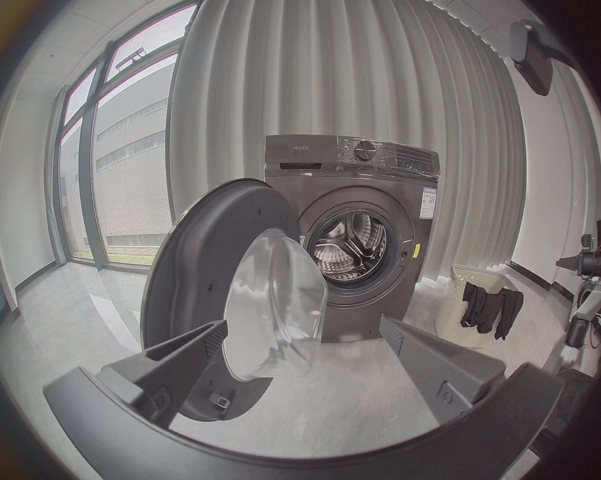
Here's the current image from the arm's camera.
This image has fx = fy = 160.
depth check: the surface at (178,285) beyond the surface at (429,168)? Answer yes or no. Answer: No
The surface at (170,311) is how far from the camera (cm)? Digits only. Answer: 11.0
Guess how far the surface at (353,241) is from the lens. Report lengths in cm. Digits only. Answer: 82.3
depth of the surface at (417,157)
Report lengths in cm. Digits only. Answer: 41.5
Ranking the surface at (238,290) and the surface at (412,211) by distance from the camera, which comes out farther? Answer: surface at (412,211)
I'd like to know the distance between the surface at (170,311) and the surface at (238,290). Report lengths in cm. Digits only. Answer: 9.1
